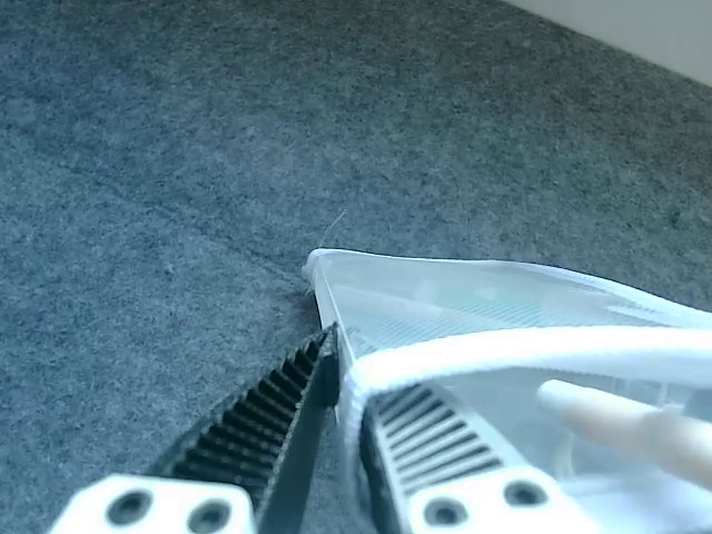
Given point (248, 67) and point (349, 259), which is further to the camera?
point (248, 67)

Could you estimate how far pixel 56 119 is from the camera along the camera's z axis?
33.9cm

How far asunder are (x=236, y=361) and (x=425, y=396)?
0.669 ft

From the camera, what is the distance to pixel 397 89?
1.223 ft

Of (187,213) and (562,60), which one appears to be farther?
(562,60)

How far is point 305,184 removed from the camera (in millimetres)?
336

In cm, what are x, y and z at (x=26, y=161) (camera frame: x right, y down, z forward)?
(-21.2, -6.7, 32.5)

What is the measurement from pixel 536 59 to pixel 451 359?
362 millimetres

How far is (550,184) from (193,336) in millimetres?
258

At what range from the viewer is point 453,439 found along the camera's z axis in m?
0.093

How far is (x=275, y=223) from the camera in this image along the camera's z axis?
324 mm

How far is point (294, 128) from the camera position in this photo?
1.156ft

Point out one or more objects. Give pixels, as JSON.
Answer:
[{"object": "pouch", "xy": [467, 302]}, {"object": "smooth cream rod", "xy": [623, 427]}]

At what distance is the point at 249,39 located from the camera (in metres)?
0.379

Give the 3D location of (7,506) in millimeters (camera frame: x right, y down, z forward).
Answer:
(-177, 122, 253)

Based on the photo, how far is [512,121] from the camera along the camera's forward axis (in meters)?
0.370

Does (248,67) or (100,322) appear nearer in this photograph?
(100,322)

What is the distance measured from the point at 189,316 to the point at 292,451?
0.221 meters
